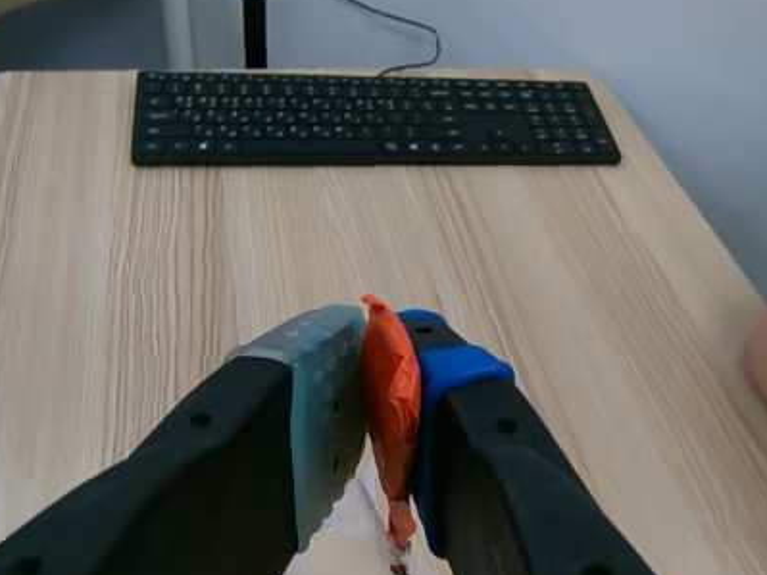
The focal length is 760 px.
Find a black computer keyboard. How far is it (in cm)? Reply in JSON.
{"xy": [195, 118], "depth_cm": 62.1}
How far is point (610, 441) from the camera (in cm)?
47.8
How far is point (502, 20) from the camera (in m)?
0.808
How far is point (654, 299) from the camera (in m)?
0.575
